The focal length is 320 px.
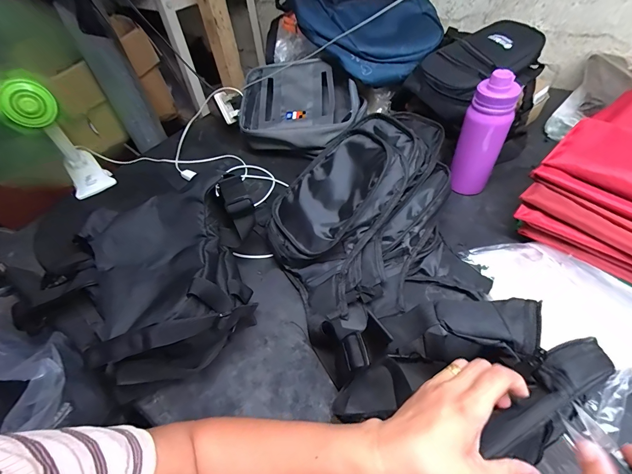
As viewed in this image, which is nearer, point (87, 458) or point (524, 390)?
point (87, 458)

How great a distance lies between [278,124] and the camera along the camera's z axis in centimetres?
75.0

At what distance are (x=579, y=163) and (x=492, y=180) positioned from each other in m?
0.206

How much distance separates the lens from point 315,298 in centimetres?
51.6

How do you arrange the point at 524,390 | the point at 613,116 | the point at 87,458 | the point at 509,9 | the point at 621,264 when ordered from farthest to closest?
1. the point at 509,9
2. the point at 613,116
3. the point at 621,264
4. the point at 524,390
5. the point at 87,458

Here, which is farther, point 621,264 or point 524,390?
point 621,264

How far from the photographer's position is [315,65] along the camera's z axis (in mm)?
804

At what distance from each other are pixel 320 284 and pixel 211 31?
3.291 feet

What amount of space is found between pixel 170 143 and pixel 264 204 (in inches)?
14.34

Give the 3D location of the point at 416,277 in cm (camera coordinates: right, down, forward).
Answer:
(17.2, 6.9, 54.0)

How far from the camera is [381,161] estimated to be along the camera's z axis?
1.635ft

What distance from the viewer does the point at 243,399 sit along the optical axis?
1.457ft

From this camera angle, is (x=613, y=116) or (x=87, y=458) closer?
(x=87, y=458)

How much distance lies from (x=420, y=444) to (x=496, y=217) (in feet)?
1.680

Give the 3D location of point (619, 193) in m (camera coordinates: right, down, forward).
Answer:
(0.437, -0.062, 0.455)

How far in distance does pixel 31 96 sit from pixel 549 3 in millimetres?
1216

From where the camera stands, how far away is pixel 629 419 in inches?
15.48

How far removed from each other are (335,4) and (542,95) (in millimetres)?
542

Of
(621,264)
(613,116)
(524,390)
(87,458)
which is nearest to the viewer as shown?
(87,458)

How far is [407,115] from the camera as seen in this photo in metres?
0.711

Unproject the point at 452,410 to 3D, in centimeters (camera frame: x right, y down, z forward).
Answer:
(11.0, 14.0, 25.4)

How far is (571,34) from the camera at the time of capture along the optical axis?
0.860m

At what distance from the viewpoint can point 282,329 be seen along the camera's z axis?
0.507 m
